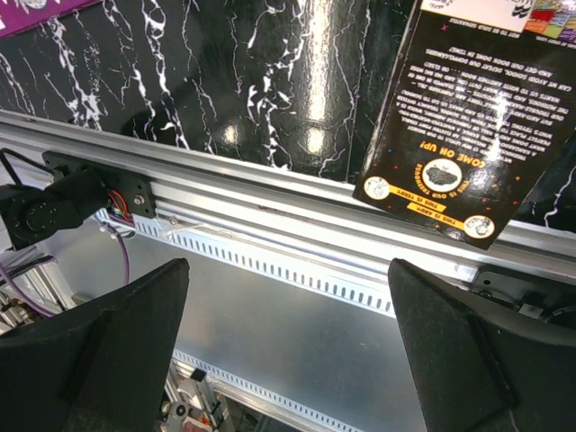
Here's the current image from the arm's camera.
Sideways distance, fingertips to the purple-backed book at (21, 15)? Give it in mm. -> left by 280
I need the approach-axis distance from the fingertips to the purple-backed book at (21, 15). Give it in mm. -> 319
